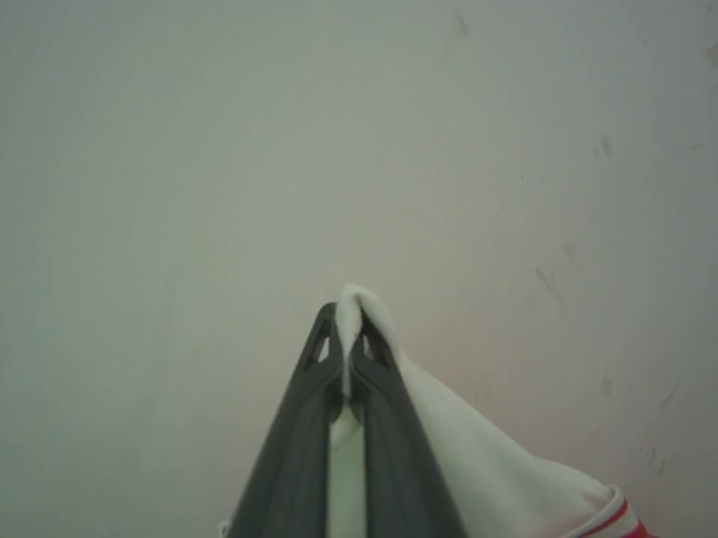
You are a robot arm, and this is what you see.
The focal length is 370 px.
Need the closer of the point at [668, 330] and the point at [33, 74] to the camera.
The point at [33, 74] is the nearer one.
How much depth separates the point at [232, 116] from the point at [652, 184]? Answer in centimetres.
Around 4.3 centimeters, I think.
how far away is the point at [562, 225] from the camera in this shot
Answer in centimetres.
I'd estimate 24.0 centimeters.
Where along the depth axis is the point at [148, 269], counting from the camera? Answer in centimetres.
Around 23.3 centimeters.
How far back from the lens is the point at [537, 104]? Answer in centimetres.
Close to 22.0 centimeters.
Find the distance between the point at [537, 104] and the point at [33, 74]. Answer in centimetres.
Close to 29.7 centimeters.
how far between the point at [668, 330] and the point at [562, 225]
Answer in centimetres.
Best guess: 12.2 centimeters.
